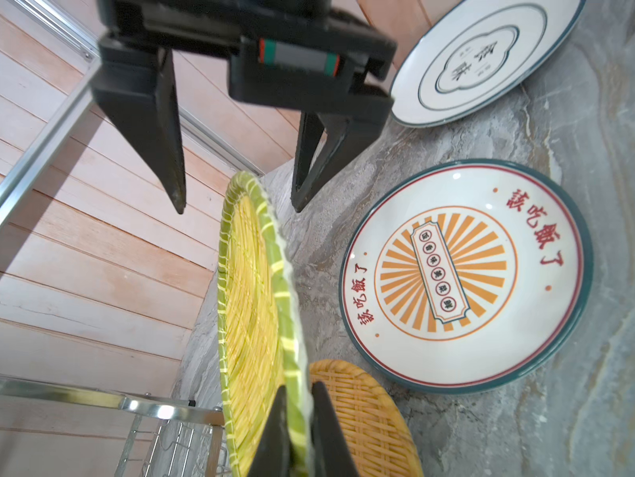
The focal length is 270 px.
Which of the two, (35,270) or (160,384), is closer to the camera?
(35,270)

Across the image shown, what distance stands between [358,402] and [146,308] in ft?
1.68

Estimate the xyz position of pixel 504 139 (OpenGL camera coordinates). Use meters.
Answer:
(0.180, 0.089, -0.274)

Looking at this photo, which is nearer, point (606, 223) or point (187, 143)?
point (606, 223)

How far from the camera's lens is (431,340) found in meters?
0.23

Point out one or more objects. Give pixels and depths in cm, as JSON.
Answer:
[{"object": "yellow woven-pattern plate", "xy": [253, 289], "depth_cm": 16.2}]

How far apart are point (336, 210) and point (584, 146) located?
0.843 feet

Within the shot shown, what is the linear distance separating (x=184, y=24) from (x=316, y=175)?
8.7cm

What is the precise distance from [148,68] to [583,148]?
0.983 feet

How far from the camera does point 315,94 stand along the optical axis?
10.5 centimetres

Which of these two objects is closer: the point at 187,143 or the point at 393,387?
the point at 393,387

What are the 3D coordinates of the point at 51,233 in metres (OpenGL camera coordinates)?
(-0.495, 0.009, -0.463)

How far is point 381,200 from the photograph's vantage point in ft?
1.03

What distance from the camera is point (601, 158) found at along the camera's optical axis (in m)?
0.21

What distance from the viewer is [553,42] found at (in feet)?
0.86

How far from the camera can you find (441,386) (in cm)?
19.5

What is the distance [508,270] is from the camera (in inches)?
8.50

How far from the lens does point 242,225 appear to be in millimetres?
164
